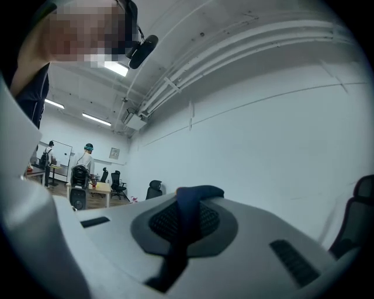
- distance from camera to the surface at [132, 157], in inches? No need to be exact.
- 138in, roughly.
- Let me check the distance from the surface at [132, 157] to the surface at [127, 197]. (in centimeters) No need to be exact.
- About 179cm.
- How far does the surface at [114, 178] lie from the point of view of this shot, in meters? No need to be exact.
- It's roughly 3.00m from the lens.
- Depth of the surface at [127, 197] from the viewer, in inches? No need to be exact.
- Estimated at 119in.
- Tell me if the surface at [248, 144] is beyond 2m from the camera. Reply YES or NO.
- NO
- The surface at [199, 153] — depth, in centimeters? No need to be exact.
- I'd say 123cm.
